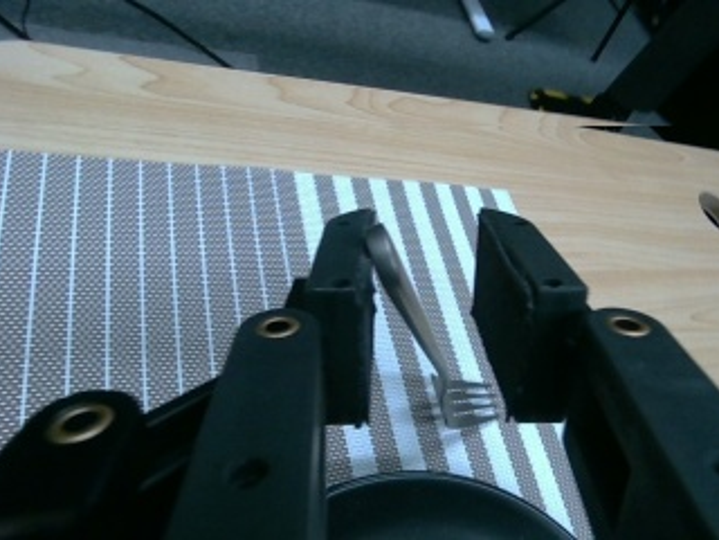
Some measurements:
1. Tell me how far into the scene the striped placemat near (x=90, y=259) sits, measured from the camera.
Estimated at 21.7cm.
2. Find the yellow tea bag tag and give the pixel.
No yellow tea bag tag in view, so I can't say.
